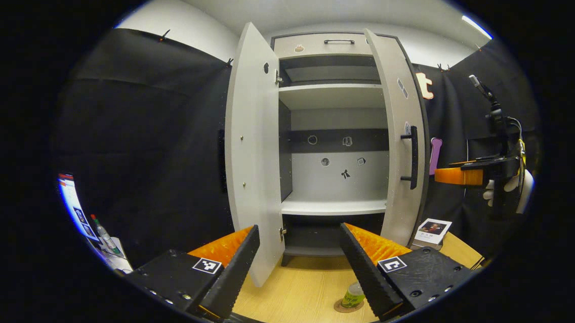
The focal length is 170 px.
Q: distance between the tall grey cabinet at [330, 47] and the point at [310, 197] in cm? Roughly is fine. 65 centimetres
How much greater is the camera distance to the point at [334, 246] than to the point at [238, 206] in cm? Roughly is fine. 25 centimetres
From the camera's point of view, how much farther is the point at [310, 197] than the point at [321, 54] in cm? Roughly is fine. 21 centimetres
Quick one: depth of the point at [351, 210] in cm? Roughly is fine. 47 centimetres
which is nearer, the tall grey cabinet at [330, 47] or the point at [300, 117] the tall grey cabinet at [330, 47]
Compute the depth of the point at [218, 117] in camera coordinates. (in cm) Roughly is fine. 102 centimetres
